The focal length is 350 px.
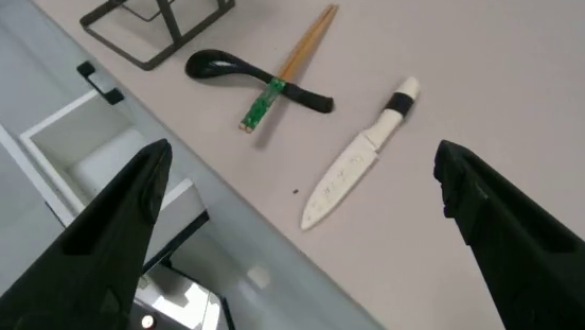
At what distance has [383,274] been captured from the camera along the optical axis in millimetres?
281

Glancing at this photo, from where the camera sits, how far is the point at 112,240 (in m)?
0.08

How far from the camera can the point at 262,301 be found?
91.7cm

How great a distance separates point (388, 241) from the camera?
0.29 meters

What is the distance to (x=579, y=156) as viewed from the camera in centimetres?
35.3

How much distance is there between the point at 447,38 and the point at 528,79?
0.10 metres

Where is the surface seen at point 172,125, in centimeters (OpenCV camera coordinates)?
(-12.2, -3.9, 33.9)

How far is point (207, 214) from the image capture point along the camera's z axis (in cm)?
71.0

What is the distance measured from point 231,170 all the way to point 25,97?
54.07 inches

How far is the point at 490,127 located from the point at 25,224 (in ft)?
4.25

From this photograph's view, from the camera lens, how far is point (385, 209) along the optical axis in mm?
308

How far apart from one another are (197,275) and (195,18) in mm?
735

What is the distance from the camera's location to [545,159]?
1.139 ft

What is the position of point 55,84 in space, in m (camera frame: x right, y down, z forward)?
(-0.926, -0.314, 1.277)

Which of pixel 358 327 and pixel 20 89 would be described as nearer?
pixel 358 327

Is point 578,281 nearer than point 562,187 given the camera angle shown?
Yes

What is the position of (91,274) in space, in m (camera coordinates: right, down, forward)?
(-0.041, 0.022, 0.067)

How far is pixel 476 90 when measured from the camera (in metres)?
0.39

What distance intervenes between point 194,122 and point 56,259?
28.5cm

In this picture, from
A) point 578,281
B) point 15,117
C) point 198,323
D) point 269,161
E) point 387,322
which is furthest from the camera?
point 15,117

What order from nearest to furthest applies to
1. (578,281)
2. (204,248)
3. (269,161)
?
(578,281) < (269,161) < (204,248)

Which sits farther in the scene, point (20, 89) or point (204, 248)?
point (20, 89)

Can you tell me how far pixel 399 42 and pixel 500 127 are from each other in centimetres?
15.2
